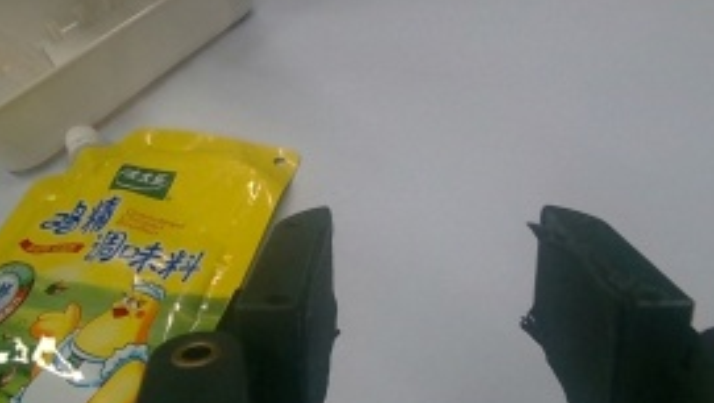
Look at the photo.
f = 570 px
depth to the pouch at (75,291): 26.8cm
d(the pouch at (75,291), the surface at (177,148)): 10.1cm
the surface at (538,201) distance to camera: 28.1cm
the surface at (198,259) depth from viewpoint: 28.1cm
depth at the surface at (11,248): 30.1cm
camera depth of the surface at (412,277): 26.6cm
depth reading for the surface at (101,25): 47.3cm
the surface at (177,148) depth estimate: 33.4cm
